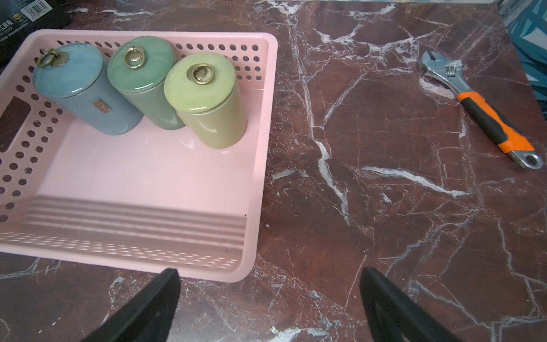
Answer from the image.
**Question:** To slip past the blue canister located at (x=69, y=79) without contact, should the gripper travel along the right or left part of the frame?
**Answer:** right

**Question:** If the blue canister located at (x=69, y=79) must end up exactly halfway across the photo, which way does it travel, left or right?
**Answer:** right

